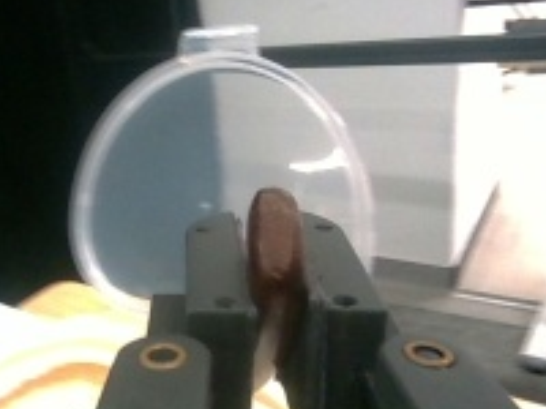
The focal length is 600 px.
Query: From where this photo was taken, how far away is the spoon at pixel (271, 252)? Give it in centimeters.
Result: 9.1 cm
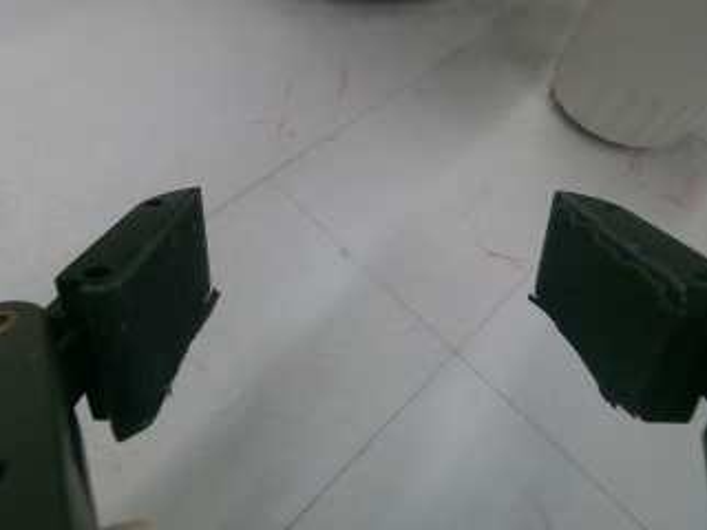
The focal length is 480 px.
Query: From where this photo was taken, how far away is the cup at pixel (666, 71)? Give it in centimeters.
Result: 16.9 cm
